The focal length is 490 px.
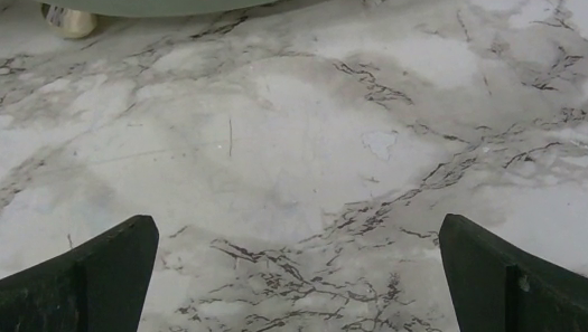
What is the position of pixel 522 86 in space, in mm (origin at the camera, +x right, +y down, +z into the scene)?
(111, -39, 231)

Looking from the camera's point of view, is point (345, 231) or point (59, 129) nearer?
point (345, 231)

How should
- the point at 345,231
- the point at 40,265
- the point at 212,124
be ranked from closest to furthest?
1. the point at 40,265
2. the point at 345,231
3. the point at 212,124

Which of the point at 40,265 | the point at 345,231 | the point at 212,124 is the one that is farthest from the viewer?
the point at 212,124

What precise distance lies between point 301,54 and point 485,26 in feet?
0.32

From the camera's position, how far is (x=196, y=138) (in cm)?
22.7

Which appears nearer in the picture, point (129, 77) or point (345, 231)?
point (345, 231)

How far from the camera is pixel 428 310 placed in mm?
193

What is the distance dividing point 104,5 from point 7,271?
0.12 m

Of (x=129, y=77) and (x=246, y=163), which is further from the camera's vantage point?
(x=129, y=77)

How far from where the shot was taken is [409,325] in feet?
0.63

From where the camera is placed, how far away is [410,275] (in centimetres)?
19.9

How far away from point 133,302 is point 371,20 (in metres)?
0.18

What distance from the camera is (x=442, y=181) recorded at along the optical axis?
0.21 metres

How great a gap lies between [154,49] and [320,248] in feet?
0.43

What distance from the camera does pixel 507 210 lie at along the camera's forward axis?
20.7 centimetres

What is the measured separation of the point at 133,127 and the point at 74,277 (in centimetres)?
13.8

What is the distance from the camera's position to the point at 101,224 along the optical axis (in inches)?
8.39

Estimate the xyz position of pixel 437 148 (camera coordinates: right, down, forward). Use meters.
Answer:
(0.066, -0.008, 0.220)

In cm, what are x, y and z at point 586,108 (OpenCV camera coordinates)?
(14.0, -2.7, 22.4)

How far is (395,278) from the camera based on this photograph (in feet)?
0.65

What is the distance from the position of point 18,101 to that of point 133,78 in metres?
0.06

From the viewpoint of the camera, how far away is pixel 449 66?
0.24m
